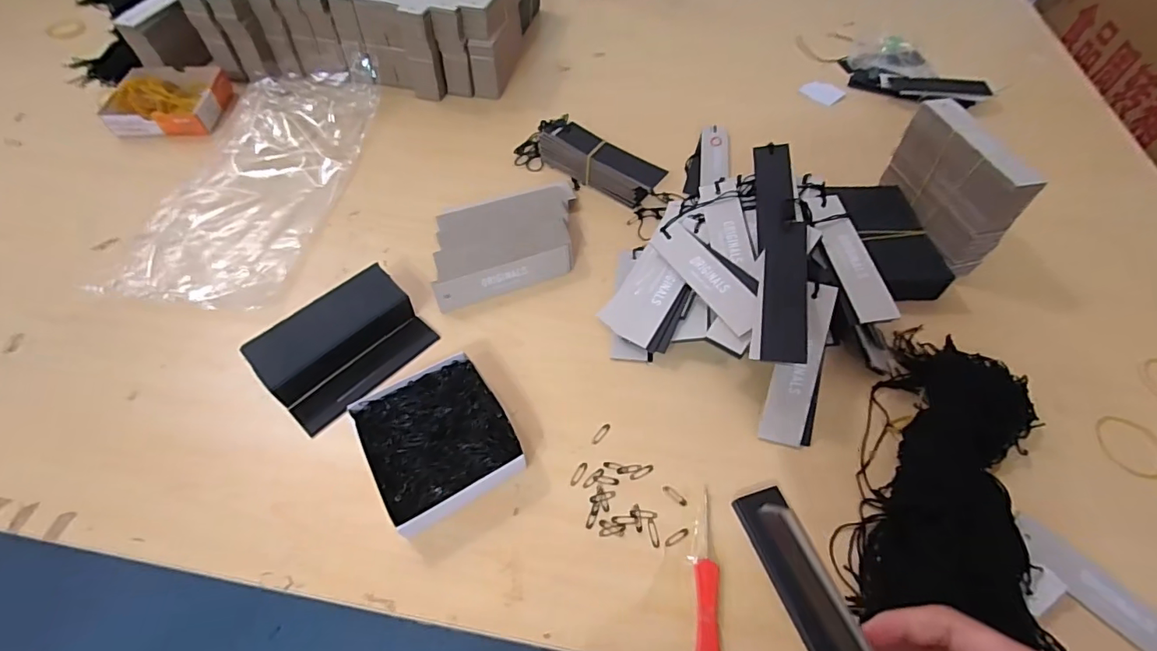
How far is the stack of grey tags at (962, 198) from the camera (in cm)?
48.0
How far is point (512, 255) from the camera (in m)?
0.464
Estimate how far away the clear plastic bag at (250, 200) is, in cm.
54.5
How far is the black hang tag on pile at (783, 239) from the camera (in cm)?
41.2
